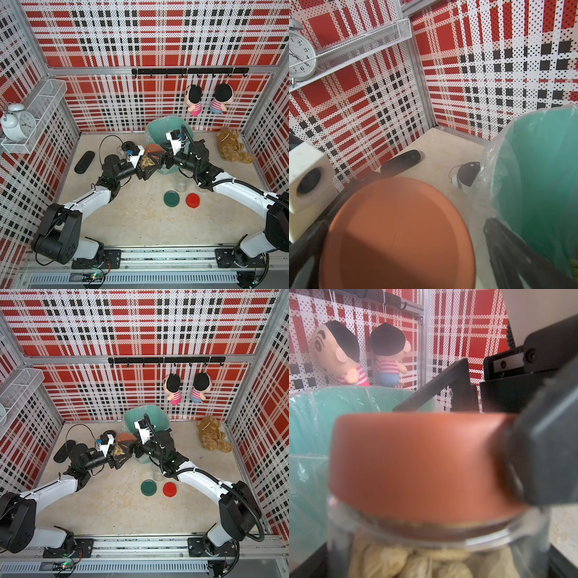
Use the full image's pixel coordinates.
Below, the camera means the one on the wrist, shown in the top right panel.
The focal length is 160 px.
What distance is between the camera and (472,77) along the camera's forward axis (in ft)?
1.86

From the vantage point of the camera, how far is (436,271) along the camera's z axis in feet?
0.25

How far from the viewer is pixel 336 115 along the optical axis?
21.14 inches

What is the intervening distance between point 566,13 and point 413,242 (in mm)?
468

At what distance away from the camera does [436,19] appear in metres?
0.53

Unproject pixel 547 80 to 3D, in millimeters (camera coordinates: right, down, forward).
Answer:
(267, -144, 442)

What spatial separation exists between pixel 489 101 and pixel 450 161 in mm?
228

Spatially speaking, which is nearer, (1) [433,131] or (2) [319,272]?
(2) [319,272]

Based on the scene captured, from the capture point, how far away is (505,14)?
0.41 m

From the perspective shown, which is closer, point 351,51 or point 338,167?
point 351,51

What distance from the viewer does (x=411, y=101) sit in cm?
74.3

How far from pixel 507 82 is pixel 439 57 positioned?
9.96 inches

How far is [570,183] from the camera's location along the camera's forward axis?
27.3cm

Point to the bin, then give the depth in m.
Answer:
[572, 175], 0.267 m

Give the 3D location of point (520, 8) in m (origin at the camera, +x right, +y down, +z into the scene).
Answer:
(0.186, -0.278, 0.391)

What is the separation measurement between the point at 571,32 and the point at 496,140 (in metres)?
0.31

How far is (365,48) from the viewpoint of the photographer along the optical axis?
1.655 ft
